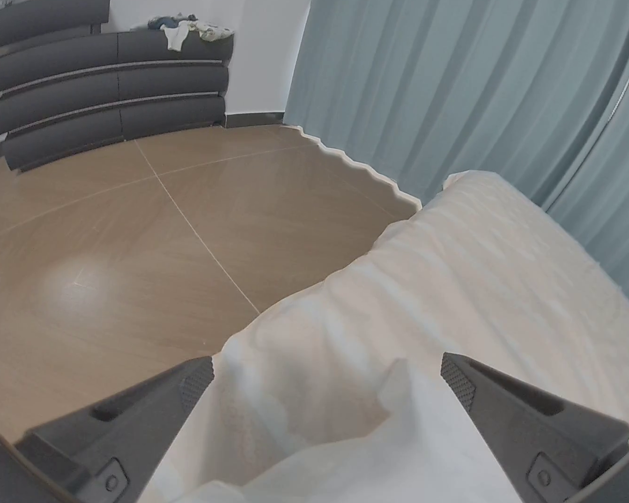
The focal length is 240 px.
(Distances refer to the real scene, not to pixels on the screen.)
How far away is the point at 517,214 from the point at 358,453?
63.1 cm

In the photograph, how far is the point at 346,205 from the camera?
109.3 centimetres

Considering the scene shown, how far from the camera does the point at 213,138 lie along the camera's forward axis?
1.222 meters

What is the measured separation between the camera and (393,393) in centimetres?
15.1

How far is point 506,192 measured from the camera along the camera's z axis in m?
0.579

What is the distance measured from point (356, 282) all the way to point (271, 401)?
0.422 ft

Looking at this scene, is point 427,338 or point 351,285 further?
point 351,285

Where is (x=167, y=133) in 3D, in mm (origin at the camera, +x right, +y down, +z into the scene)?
(-826, -644, 1140)

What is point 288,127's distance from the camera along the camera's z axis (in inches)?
63.39

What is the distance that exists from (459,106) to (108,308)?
58.52 inches

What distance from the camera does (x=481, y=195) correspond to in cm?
48.3

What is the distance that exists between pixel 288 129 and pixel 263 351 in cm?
170.9

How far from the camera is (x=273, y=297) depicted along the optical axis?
67.1 centimetres

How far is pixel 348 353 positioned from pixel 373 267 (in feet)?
0.334

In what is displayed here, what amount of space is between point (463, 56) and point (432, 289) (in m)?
1.177

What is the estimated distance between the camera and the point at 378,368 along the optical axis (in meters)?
0.163

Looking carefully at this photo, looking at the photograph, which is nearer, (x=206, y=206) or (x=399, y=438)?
(x=399, y=438)

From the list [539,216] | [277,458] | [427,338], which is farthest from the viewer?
[539,216]

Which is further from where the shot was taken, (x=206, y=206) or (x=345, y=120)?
(x=345, y=120)

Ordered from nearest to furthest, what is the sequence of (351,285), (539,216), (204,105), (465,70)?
1. (351,285)
2. (539,216)
3. (465,70)
4. (204,105)

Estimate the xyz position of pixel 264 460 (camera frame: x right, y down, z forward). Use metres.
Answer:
(-0.028, 0.116, 0.109)

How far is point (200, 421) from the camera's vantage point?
0.118 m

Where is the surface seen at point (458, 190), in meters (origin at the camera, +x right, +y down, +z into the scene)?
(0.327, -0.136, 0.485)
